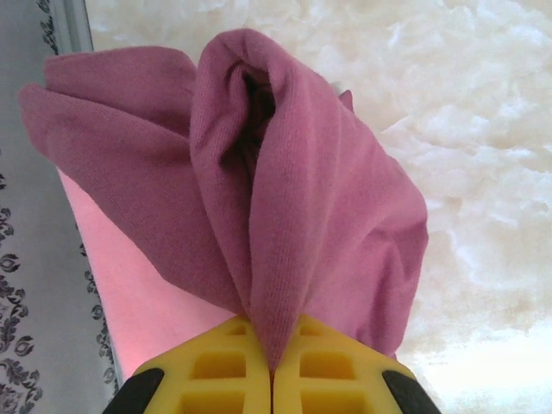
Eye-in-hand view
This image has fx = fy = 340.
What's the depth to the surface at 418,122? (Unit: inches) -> 9.3 inches, roughly.
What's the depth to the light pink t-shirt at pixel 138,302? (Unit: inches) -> 9.2 inches, roughly.
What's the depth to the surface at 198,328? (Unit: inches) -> 8.9 inches, roughly.
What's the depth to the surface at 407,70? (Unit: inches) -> 9.4 inches, roughly.
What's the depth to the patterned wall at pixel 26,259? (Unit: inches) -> 9.9 inches, roughly.
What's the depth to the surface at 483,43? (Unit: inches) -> 9.1 inches, roughly.
